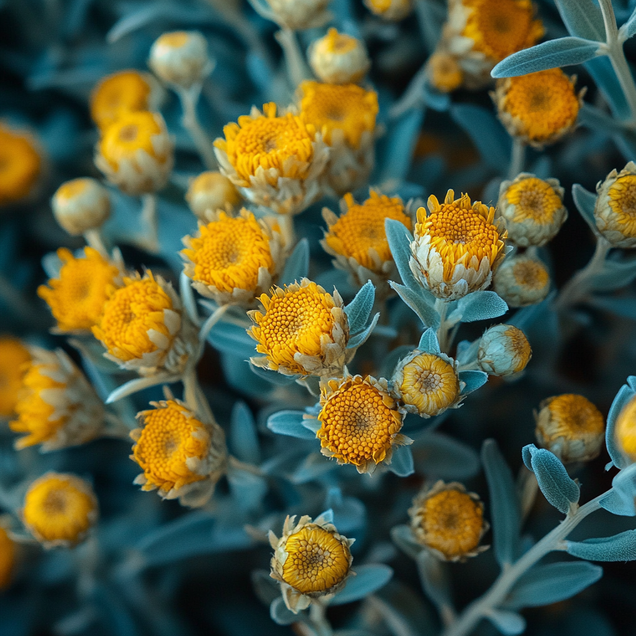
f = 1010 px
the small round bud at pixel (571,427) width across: 0.010 metres
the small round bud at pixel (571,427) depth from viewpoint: 0.137 metres
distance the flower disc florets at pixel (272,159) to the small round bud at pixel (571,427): 0.054 metres
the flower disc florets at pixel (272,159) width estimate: 0.016 metres
